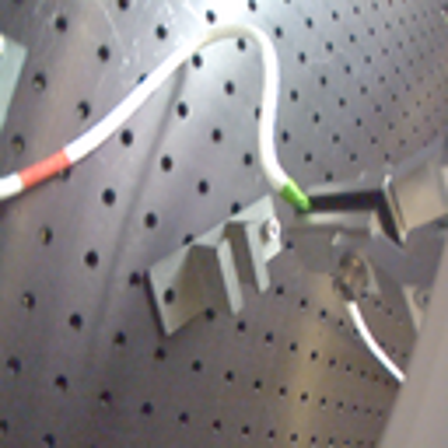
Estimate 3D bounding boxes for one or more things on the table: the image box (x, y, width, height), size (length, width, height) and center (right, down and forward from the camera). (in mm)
gray metal bracket: [147, 196, 133, 140]; [88, 31, 29]; [4, 17, 203] mm

